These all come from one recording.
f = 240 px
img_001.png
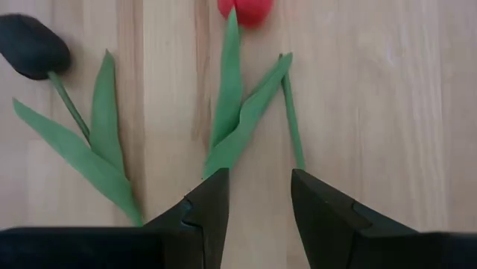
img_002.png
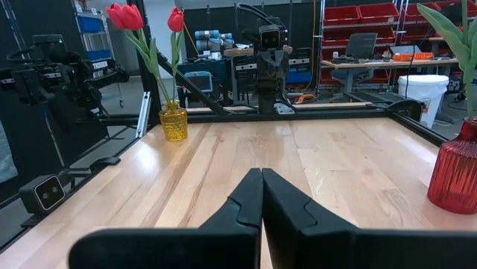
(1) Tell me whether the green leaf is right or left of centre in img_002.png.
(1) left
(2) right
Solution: 2
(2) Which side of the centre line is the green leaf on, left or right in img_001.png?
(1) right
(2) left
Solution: 2
